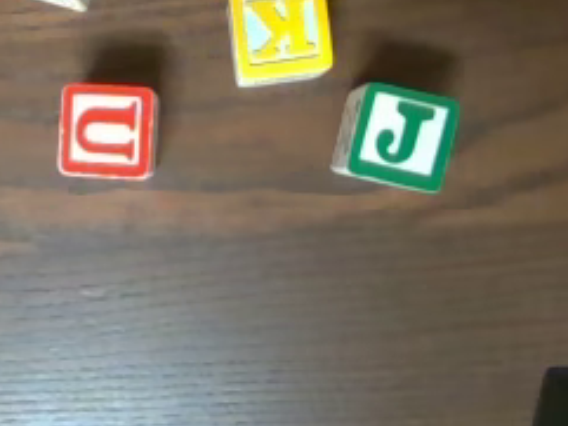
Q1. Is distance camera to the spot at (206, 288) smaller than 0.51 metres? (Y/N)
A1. Y.

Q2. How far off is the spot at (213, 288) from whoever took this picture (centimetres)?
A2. About 28.2 centimetres.

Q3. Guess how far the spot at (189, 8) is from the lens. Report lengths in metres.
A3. 0.274 metres from the camera.

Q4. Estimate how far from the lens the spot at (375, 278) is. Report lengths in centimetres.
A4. The spot at (375, 278) sits about 28.7 centimetres away.

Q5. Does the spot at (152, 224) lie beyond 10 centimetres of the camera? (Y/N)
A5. Y.

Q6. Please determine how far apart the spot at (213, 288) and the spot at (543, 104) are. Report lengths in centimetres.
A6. approx 13.1 centimetres

